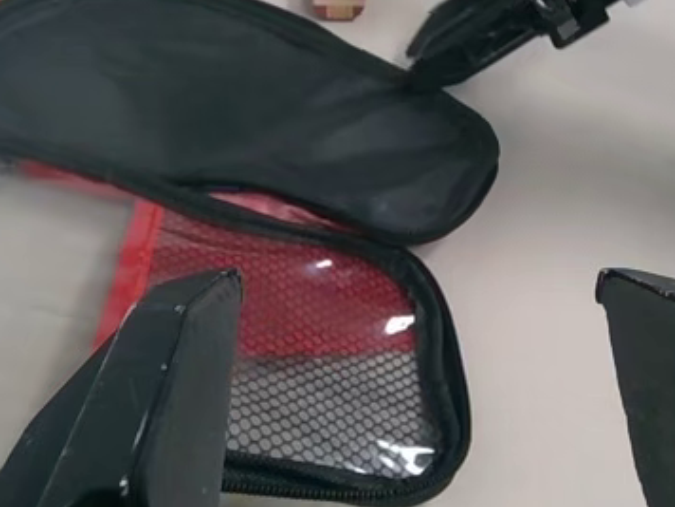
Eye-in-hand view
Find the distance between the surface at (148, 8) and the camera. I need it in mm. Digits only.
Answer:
422
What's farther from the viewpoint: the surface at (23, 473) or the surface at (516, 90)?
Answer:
surface at (516, 90)
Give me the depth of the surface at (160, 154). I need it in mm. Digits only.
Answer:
328
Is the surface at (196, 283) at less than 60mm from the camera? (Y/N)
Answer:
N.
